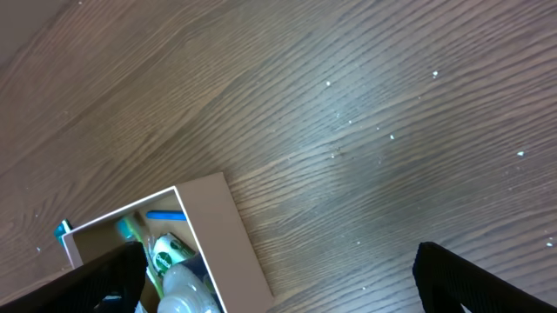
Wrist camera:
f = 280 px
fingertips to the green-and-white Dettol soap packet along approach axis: 23 cm
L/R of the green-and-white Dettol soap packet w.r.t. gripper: left
